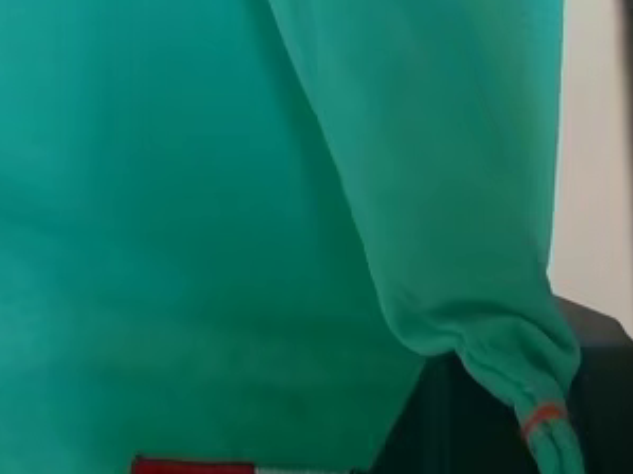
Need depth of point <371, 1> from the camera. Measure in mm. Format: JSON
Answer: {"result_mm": 101}
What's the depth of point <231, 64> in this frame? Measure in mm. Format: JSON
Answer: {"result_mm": 125}
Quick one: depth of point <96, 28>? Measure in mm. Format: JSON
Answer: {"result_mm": 133}
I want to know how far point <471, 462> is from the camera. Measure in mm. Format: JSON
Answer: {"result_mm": 63}
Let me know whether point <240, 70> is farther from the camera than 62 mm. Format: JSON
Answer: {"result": true}
